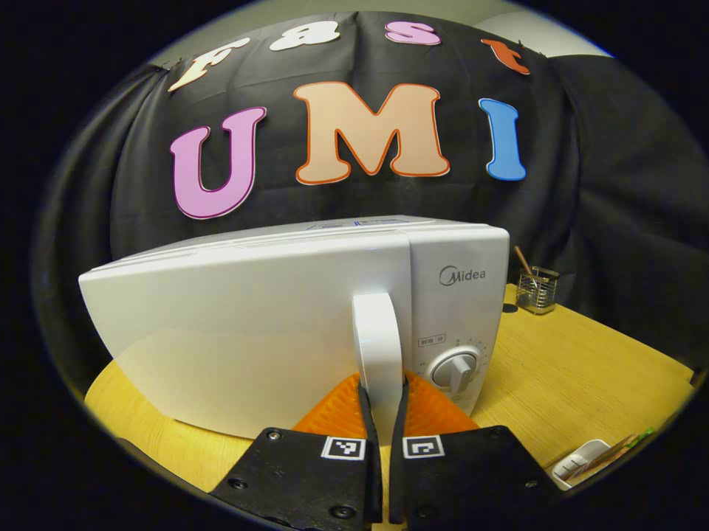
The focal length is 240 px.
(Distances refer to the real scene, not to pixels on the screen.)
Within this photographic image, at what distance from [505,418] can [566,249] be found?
2.213ft

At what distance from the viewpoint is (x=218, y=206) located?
0.477m

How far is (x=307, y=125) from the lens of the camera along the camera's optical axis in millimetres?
432

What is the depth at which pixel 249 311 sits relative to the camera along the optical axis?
124mm

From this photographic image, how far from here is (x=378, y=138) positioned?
1.455ft

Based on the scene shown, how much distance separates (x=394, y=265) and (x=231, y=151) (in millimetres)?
544

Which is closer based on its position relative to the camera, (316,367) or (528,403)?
(316,367)

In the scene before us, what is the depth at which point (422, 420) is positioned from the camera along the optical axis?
82 mm

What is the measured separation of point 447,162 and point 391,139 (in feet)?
0.467

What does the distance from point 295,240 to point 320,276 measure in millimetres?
28

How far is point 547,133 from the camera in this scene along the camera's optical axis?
1.410ft

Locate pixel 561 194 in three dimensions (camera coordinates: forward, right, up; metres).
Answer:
(0.486, 0.627, 0.263)

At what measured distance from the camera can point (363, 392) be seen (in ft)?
0.354

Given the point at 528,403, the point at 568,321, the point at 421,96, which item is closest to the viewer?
the point at 528,403

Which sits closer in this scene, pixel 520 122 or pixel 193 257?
pixel 193 257

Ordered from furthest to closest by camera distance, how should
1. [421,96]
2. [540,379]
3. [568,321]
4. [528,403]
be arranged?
[421,96] → [568,321] → [540,379] → [528,403]

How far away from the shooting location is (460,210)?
1.644 ft

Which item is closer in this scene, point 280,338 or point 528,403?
point 280,338

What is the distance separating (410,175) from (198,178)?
1.693ft

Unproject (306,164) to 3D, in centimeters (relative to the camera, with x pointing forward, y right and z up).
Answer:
(45.7, -10.7, 24.3)

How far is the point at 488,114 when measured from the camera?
431 mm

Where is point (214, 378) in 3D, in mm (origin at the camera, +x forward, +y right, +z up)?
(139, -112, -96)

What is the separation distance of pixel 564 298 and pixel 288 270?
80.3 cm
